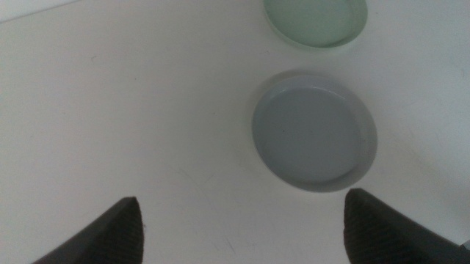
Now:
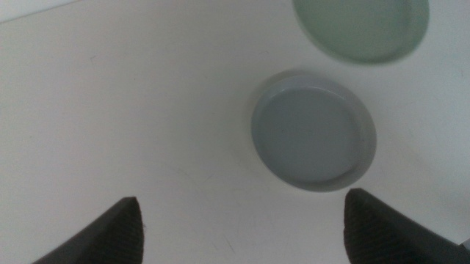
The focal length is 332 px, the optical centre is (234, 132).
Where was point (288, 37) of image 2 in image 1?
[289, 38]
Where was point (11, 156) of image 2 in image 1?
[11, 157]
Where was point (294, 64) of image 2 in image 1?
[295, 64]
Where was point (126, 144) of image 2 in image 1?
[127, 145]
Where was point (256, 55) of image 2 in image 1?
[256, 55]
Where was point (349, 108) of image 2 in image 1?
[349, 109]
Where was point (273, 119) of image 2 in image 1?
[273, 120]
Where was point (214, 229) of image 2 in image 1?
[215, 229]
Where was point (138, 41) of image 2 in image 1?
[138, 42]
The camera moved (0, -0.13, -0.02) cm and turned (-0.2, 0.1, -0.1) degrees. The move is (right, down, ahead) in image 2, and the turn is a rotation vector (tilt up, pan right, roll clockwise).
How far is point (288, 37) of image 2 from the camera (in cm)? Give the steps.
Match in image 1: (289, 38)
Lens distortion: small
With the camera's turn undone = (289, 38) rotated by (0.2, -0.1, 0.1) degrees = (289, 37)
Disparity in x = 289 − 288 = 1 px, too small to triangulate
Depth by eye ≈ 59.1 cm
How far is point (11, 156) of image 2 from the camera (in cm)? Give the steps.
Match in image 1: (11, 157)
Lens distortion: small
With the camera's turn undone = (11, 157) rotated by (0.2, -0.1, 0.1) degrees = (10, 155)
Disparity in x = 10 − 11 = -1 px, too small to triangulate
Depth by eye ≈ 45.5 cm
